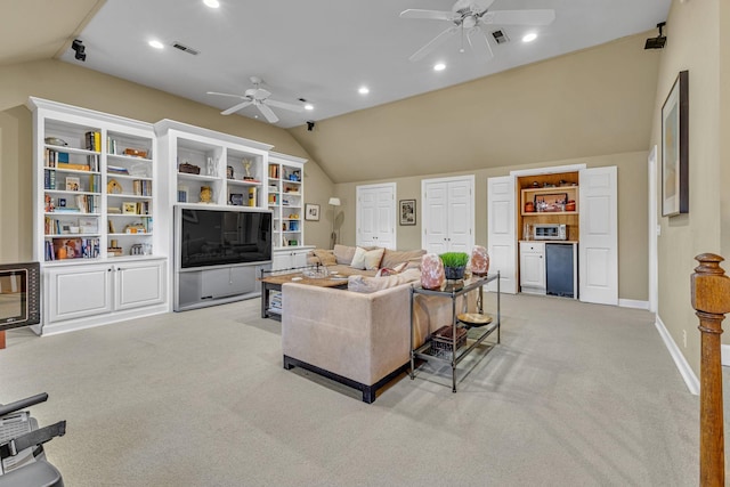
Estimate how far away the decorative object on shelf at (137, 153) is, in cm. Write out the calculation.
Endpoints: (123, 151), (147, 155)
True span ≈ 35.4 cm
Span in pixels = √((147 − 123)² + (155 − 151)²) = 24 px
Focal length ≈ 340 px
Distance = focal length × true span ÷ span in pixels = 340 × 35.4 ÷ 24 = 501.5 cm
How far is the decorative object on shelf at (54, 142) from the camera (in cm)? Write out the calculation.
Endpoints: (44, 140), (67, 143)
True span ≈ 29.7 cm
Span in pixels = √((67 − 44)² + (143 − 140)²) = 23 px
Distance = focal length × true span ÷ span in pixels = 340 × 29.7 ÷ 23 = 439.0 cm
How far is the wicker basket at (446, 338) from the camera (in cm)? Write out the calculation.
Endpoints: (431, 338), (466, 338)
True span ≈ 30.3 cm
Span in pixels = 466 − 431 = 35 px
Distance = focal length × true span ÷ span in pixels = 340 × 30.3 ÷ 35 = 294.3 cm
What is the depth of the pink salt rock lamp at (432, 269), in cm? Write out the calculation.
Endpoints: (432, 253), (432, 290)
True span ≈ 28.4 cm
Span in pixels = 290 − 253 = 37 px
Distance = focal length × true span ÷ span in pixels = 340 × 28.4 ÷ 37 = 261.0 cm
